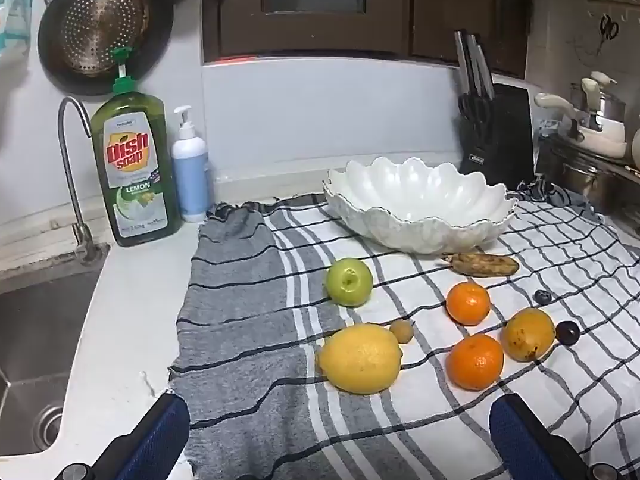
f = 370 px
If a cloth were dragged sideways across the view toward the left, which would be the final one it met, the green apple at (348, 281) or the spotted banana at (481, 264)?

the green apple

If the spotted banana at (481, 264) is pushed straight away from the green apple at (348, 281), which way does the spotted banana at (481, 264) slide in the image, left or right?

right

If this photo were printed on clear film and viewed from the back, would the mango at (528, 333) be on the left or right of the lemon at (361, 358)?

left

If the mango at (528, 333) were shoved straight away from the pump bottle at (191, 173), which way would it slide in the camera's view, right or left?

right

